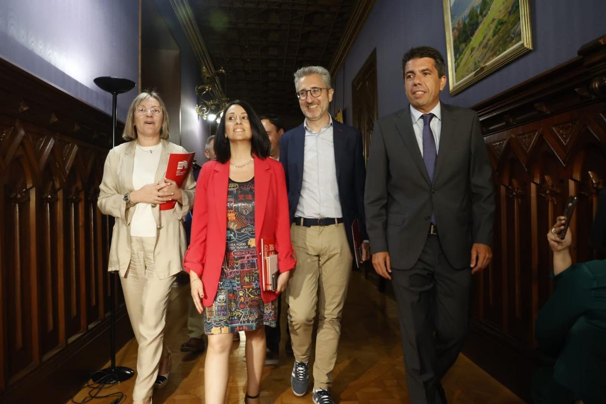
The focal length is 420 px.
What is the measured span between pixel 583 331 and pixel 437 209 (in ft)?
2.51

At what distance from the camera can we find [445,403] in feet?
6.42

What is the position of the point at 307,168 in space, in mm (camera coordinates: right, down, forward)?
(25, -190, 2395)

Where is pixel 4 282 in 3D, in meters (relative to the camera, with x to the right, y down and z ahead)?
(-1.34, 0.36, 1.87)

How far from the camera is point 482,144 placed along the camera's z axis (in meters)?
1.91

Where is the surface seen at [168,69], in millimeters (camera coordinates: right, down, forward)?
(-1867, -1839, 5777)

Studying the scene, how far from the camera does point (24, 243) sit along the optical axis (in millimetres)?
2098

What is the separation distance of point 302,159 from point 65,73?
1.60 meters

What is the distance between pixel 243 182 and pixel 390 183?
702 millimetres

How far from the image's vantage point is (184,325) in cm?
380

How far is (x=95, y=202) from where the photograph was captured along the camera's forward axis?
297cm

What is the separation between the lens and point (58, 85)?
2529 millimetres

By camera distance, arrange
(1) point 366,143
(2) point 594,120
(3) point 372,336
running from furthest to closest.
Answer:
(1) point 366,143
(3) point 372,336
(2) point 594,120

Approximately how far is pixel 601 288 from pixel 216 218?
56.0 inches

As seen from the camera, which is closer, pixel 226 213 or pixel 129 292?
pixel 226 213

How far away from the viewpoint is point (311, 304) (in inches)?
92.3

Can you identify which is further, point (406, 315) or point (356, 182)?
point (356, 182)

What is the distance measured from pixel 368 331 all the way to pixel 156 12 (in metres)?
4.50

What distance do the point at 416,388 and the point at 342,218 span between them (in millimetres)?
926

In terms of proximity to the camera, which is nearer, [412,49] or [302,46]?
[412,49]

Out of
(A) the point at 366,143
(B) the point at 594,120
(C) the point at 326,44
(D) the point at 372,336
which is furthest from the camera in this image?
(C) the point at 326,44

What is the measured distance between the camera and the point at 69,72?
8.75ft

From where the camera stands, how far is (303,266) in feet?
7.71
